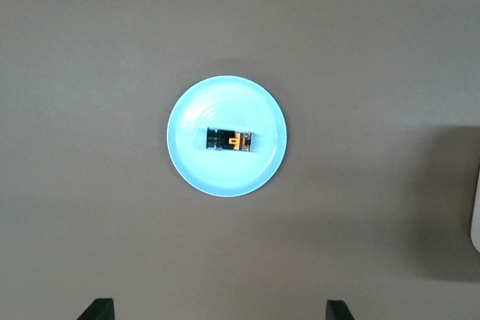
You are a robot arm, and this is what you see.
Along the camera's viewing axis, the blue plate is 0.570 m out.
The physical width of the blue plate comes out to 0.186 m.
